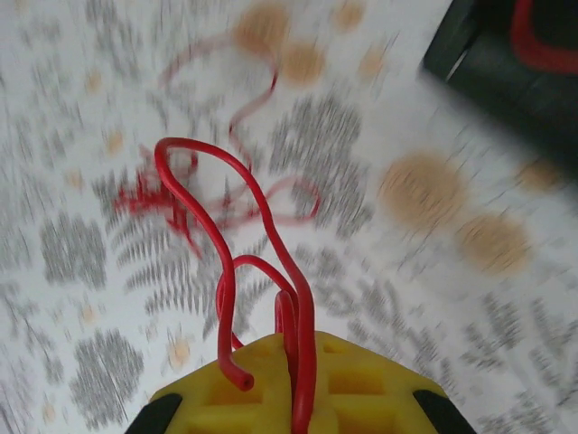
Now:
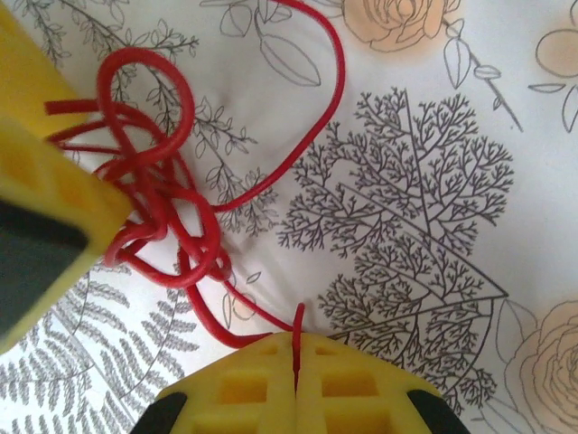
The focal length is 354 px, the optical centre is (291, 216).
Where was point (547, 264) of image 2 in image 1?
[382, 150]
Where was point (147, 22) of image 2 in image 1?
[203, 97]
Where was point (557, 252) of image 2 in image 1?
[385, 144]
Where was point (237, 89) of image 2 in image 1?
[243, 114]
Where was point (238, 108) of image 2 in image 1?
[244, 121]
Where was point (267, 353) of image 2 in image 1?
on the gripper
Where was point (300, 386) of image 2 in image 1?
on the gripper
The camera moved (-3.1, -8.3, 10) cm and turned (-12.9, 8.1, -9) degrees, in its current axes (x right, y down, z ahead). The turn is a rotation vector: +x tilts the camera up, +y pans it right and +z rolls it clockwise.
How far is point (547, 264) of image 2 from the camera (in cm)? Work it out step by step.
Same point in image 1: (382, 150)
Lens distortion: small
Corrected for the turn = (382, 150) rotated by (12.9, -8.1, 9) degrees = (350, 78)
Shift in x = 350 - 547 = -197 px
Pixels from centre = 350 - 291 = 59 px
Depth = (focal length · move right - pixels from centre · move ahead) / shift = (354 · (-3.1) - 59 · 10) / (-197) = (-1097.4 - 590) / (-197) = -1687.4 / (-197) = 8.6 cm
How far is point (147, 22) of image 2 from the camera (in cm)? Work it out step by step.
Same point in image 1: (203, 97)
Lens distortion: small
Corrected for the turn = (203, 97) rotated by (12.9, -8.1, 9) degrees = (164, -29)
Shift in y = -29 - 22 = -51 px
Pixels from centre = -29 - 216 = -245 px
Depth = (focal length · move down - pixels from centre · move ahead) / shift = (354 · (-8.3) - (-245) · 10) / (-51) = (-2938.2 - (-2450)) / (-51) = -488.2 / (-51) = 9.6 cm
